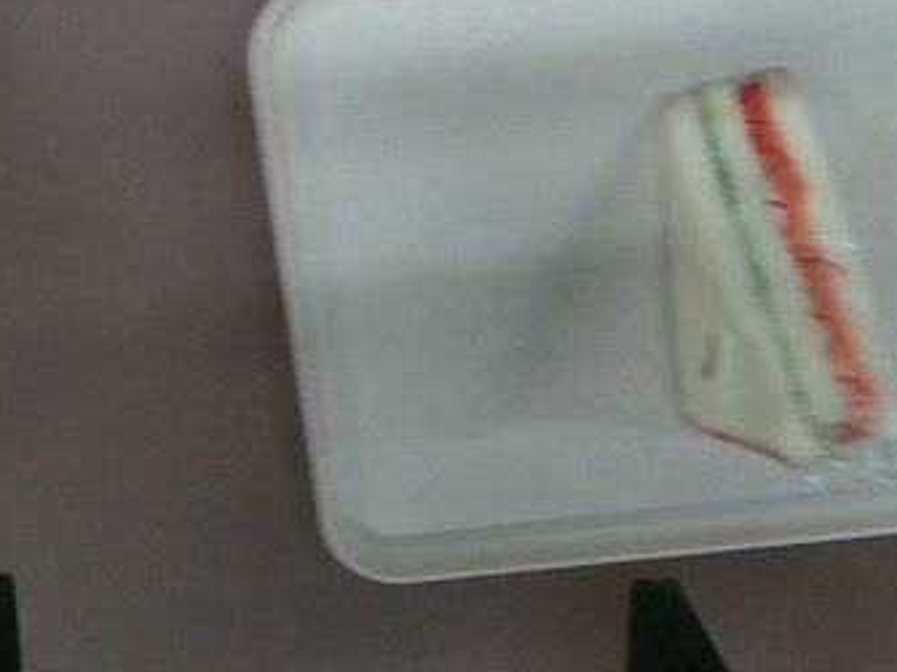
Along the viewing direction, how far away is the tray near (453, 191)?
=> The picture puts the tray at a depth of 41.2 cm.
Please state the horizontal and vertical adjustment that aligns the gripper's axis with the tray.
=> To face the tray head-on, the hand should translate 3.1 cm right and 3.6 cm up.
